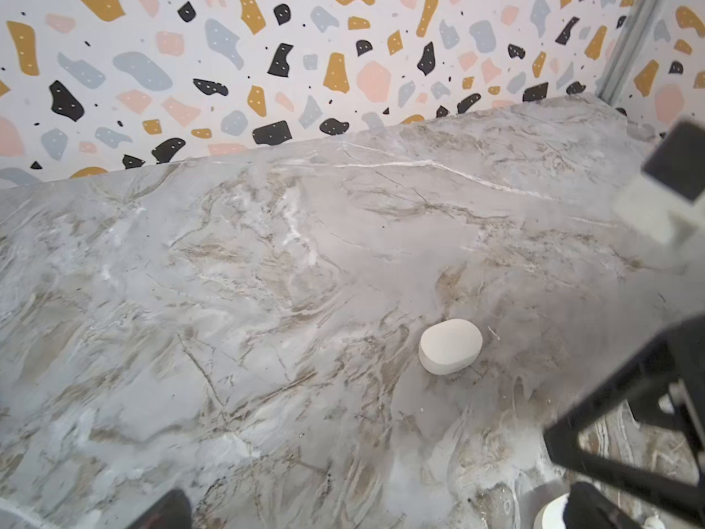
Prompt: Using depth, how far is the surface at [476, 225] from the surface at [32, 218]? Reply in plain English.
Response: Around 53.8 cm, point to point.

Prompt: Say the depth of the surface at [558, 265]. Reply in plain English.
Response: I'd say 43.3 cm.

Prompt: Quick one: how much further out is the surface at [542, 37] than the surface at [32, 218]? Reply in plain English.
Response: That's about 18.2 cm.

